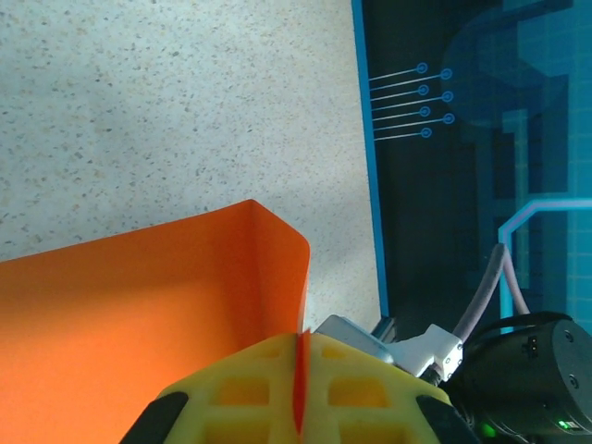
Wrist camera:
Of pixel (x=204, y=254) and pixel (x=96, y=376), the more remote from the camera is pixel (x=204, y=254).
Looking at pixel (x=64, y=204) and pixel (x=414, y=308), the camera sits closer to pixel (x=64, y=204).
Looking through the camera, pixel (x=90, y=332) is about 217 millimetres away.
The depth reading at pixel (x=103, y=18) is 240 millimetres.
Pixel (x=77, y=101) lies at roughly 225 millimetres from the camera.
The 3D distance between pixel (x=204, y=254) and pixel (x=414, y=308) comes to 562 millimetres.
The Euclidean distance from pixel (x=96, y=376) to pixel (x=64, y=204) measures 107 millimetres.
